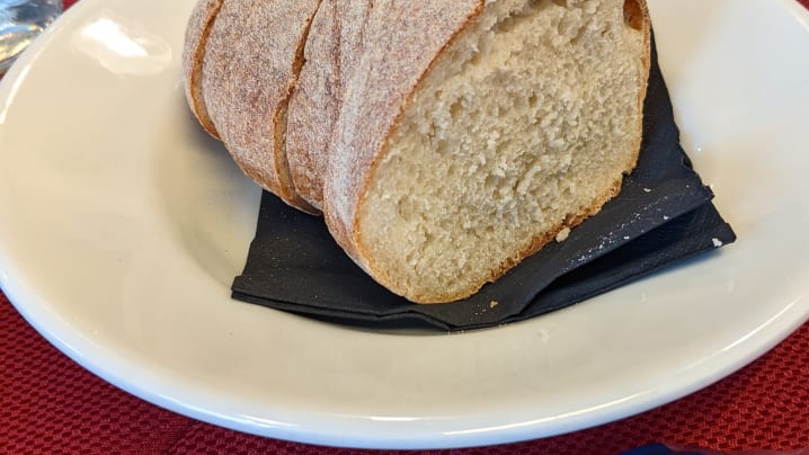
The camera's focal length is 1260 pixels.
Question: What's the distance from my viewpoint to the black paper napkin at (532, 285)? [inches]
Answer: Estimated at 14.1 inches.

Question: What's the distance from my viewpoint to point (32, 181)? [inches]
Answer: Estimated at 14.6 inches.

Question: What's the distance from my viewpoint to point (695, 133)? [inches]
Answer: Estimated at 16.1 inches.

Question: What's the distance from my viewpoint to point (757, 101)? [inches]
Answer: Estimated at 15.8 inches.

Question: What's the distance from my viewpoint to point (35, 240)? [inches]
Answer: Estimated at 13.8 inches.

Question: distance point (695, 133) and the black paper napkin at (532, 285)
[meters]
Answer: Looks like 0.090 meters.

